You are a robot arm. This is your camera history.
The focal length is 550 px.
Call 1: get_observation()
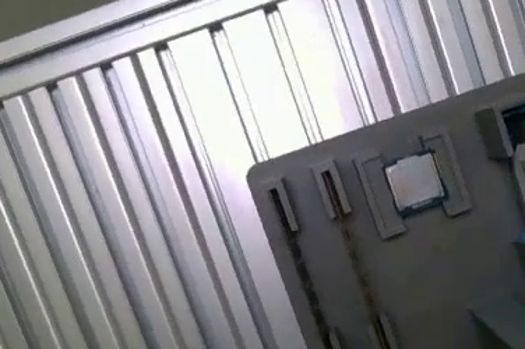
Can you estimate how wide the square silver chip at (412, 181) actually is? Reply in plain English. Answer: That'd be about 3.2 cm.
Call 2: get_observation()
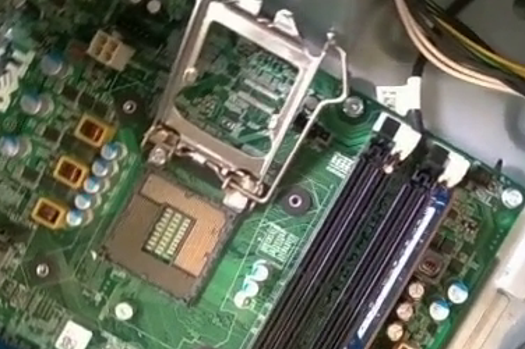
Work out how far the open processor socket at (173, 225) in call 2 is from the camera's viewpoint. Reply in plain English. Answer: Roughly 21.9 cm from the viewpoint.
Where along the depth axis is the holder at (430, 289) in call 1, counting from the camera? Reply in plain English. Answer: Roughly 37.9 cm.
